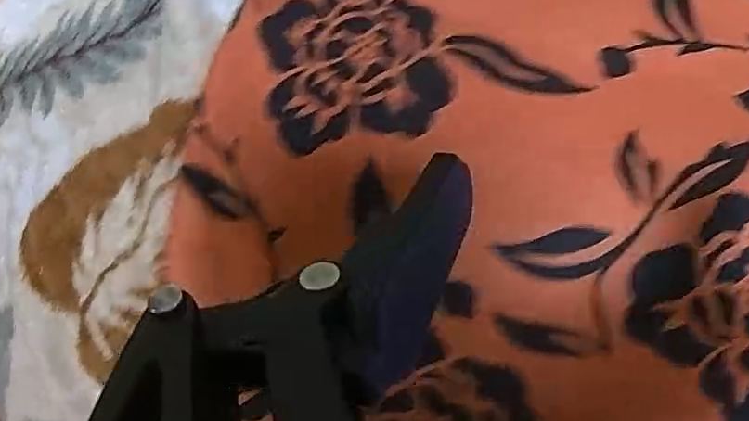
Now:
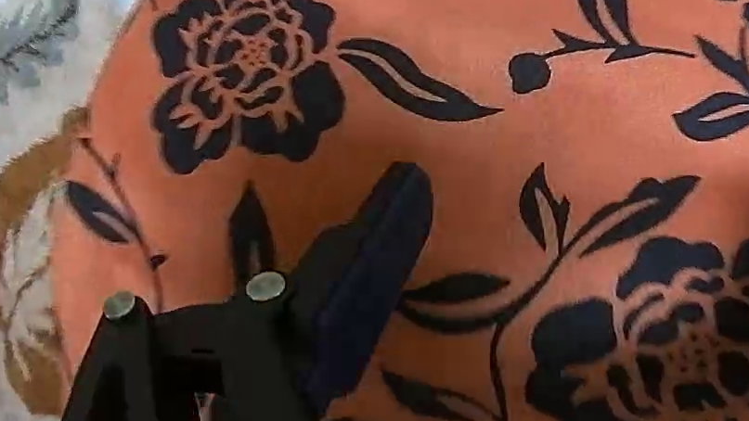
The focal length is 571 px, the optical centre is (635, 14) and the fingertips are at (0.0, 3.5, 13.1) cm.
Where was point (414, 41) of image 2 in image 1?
[511, 37]
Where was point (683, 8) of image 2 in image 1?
[737, 12]
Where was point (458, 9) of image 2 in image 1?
[548, 12]
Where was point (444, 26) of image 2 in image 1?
[537, 25]
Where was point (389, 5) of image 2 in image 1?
[485, 7]
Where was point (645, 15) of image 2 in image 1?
[706, 17]
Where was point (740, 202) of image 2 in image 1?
out of view
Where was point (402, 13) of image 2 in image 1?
[497, 14]
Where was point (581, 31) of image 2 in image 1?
[655, 30]
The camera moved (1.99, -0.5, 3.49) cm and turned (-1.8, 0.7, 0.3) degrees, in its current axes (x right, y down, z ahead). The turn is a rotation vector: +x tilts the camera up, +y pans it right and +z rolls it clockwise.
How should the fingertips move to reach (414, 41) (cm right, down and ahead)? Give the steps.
Match in image 1: (511, 37)
Lens distortion: too large to triangulate
Estimated depth ≈ 15.2 cm
Right of the camera ≈ -6.2 cm
Down from the camera ≈ 0.7 cm
Offset = (right, down, depth) - fingertips = (-6.2, 0.7, 15.2) - (0.0, 3.5, 13.1) = (-6.2, -2.8, 2.1) cm
Is that point where the fingertips would close? no
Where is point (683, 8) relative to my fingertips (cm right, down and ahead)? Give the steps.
Match in image 1: (737, 12)
Lens distortion: small
With the camera's turn undone = (737, 12) rotated by (1.8, -0.7, -0.3) degrees = (730, -6)
Shift in x = 730 - 683 = 47 px
Pixels from centre = 730 - 635 = 95 px
Depth = (focal length × move right - pixels from centre × move ahead) / shift = (571 × 1.99 - 95 × 3.49) / 47 = (1136.29 - 331.55) / 47 = 804.74 / 47 = 17.1 cm
Right of the camera = (x - centre x) × depth / focal length = (683 - 635) × 17.1 / 571 = 1.4 cm
Down from the camera = (y - centre y) × depth / focal length = (8 - 14) × 17.1 / 571 = -0.2 cm
Offset = (right, down, depth) - fingertips = (1.4, -0.2, 17.1) - (0.0, 3.5, 13.1) = (1.4, -3.7, 4.0) cm
Is that point where the fingertips would close? no
